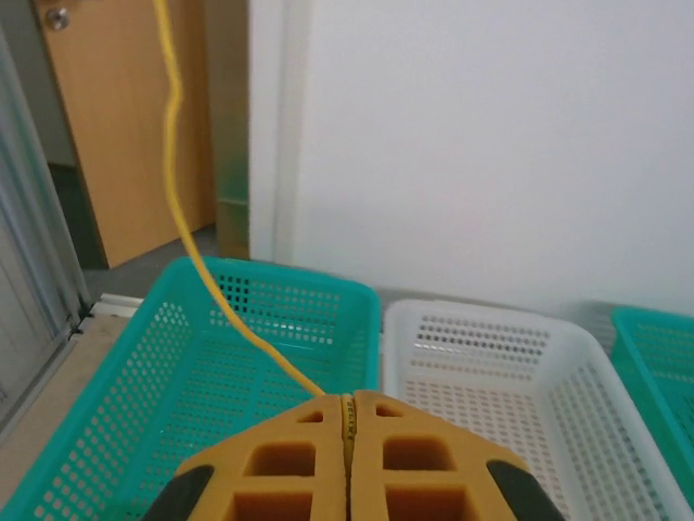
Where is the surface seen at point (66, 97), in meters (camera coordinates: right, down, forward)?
(-0.820, -0.477, 1.242)

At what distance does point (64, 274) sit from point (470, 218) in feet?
1.79

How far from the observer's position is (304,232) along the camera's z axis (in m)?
0.60

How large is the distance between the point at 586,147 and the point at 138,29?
1371 millimetres

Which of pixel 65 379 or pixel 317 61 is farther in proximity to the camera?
pixel 65 379

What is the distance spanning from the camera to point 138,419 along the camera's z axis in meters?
0.43

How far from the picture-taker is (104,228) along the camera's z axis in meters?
1.52

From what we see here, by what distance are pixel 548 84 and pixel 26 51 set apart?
5.532 feet

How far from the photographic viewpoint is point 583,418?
0.48 metres

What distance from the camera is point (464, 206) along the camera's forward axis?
544 millimetres

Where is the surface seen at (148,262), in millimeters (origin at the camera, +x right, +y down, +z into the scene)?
(-779, 17, 1685)

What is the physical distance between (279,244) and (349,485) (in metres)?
0.56

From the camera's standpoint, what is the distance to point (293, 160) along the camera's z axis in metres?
0.54

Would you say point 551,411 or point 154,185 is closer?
point 551,411

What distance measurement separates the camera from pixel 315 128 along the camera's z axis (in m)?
0.51

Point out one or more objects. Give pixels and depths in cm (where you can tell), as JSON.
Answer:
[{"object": "teal basket", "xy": [108, 434], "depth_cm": 38.9}, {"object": "yellow cable", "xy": [170, 163]}]

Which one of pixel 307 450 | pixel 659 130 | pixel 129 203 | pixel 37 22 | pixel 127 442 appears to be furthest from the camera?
pixel 129 203

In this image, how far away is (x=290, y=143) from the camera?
521mm
